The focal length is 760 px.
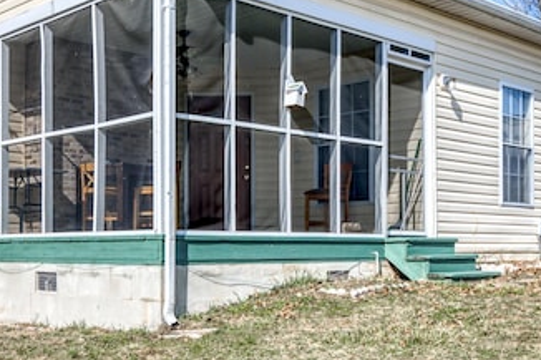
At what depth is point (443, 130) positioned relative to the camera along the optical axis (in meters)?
9.49

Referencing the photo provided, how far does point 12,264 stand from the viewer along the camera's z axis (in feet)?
24.7

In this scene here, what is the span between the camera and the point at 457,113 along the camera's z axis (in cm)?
972

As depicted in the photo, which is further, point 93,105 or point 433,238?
point 433,238

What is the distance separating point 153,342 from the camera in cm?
560

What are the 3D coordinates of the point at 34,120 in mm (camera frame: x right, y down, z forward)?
(-2429, -620, 7694)

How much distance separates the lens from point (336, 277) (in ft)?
25.3

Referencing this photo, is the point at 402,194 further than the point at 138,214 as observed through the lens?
Yes

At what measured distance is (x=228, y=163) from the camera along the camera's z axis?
6749 mm

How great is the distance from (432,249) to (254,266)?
2.76 meters

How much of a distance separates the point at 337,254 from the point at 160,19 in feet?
9.86

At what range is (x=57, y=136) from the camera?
712cm

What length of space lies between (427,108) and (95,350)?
534cm

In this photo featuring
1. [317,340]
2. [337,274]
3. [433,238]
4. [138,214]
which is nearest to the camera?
[317,340]

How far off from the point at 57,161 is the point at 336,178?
2.79m

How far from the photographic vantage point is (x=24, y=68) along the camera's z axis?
7793mm

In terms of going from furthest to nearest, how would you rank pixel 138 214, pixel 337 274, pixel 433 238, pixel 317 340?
pixel 433 238
pixel 337 274
pixel 138 214
pixel 317 340

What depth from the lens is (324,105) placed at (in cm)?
796

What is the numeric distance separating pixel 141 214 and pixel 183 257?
20.4 inches

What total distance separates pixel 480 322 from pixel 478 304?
0.71 metres

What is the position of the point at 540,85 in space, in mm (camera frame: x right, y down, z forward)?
(3675, -1283, 11185)

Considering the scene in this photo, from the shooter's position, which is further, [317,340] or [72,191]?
[72,191]

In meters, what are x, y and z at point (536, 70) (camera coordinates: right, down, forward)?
(3.62, -1.48, 11.15)
